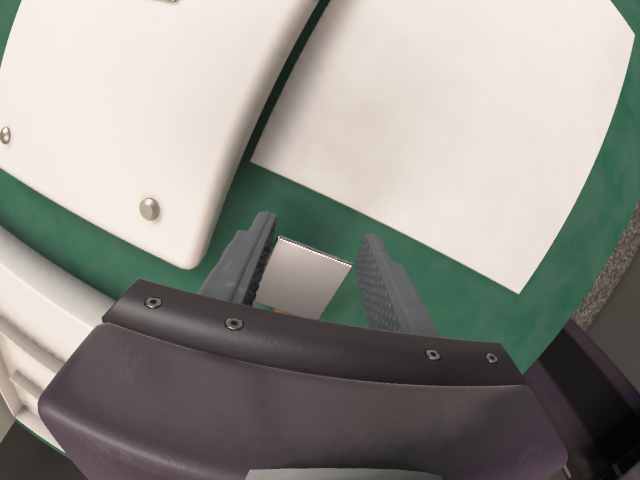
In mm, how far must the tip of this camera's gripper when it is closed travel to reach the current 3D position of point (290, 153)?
67

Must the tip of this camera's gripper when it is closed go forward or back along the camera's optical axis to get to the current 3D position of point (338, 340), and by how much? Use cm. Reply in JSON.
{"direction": "back", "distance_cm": 11.6}

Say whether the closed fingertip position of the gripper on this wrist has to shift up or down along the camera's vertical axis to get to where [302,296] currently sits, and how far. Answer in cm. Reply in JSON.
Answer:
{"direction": "down", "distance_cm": 3.8}

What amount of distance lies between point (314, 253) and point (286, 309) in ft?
0.177

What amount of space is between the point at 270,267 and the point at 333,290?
4.5cm

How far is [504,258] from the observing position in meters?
0.241

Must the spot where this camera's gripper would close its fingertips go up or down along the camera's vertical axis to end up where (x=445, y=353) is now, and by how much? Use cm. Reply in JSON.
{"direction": "down", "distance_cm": 3.0}

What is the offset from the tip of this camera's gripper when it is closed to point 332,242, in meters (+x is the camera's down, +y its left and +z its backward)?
(0.001, -0.011, -0.050)

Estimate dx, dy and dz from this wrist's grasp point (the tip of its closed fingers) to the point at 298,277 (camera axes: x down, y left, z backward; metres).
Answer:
(0.024, 0.012, -0.011)

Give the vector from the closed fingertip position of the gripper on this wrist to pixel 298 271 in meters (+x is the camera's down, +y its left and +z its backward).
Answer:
(0.020, 0.012, -0.009)

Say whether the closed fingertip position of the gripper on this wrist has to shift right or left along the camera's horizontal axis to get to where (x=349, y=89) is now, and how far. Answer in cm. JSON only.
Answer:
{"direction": "right", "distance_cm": 2.2}

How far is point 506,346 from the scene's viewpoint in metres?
0.289

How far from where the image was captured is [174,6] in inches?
5.28

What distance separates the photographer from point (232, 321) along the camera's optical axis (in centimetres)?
6.6

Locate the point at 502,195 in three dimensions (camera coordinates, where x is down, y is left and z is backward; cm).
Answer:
(-3.7, -15.1, -21.8)

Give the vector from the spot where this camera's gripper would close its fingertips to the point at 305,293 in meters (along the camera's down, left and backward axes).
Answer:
(0.036, 0.008, -0.018)

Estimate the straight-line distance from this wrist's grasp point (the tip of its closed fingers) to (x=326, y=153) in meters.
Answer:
0.065

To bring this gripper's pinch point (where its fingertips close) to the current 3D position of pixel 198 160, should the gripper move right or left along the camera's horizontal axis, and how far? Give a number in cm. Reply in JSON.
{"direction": "left", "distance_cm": 7.4}

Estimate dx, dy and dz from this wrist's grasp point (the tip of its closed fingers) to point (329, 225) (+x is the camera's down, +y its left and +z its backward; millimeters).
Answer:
(-12, -9, -44)

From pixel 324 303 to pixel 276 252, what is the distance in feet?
0.171
